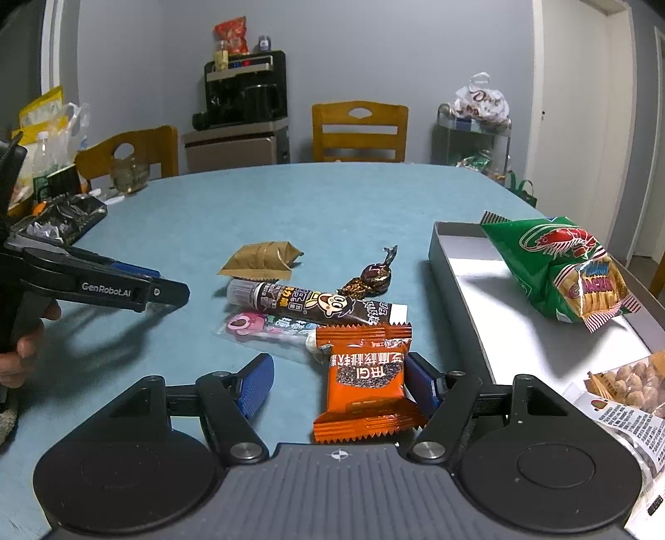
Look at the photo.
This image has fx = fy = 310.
Q1. What's the depth to the tan pouch at pixel x=260, y=259?
(A) 15.6 cm
(B) 9.9 cm
(C) 6.3 cm
(D) 24.7 cm
A1. (D)

Q2. Tell me if the dark tube at pixel x=312, y=303 is farther away than the blue table at pixel x=291, y=199.
(A) No
(B) Yes
A2. (A)

Q3. The pink packet at pixel x=258, y=328 and the twist candy at pixel x=374, y=276: distance?
(A) 42.3 cm
(B) 9.9 cm
(C) 16.1 cm
(D) 26.1 cm
A3. (B)

Q4. Along the viewing direction, how far away is the twist candy at pixel x=374, y=276?
(A) 11.9 cm
(B) 5.8 cm
(C) 24.5 cm
(D) 50.4 cm
A4. (C)

Q5. How far into the scene is the grey tray at pixel x=441, y=257, counting from the camera?
(A) 97.8 cm
(B) 12.0 cm
(C) 24.1 cm
(D) 48.5 cm
A5. (C)

Q6. Can you tell if the green bag at pixel x=561, y=270 is more than 30 cm away from the camera?
(A) Yes
(B) No
A6. (B)

Q7. By how much does the camera's distance to the point at x=501, y=123 exceed its distance to the point at x=301, y=276?
(A) 84.2 cm
(B) 39.5 cm
A7. (A)

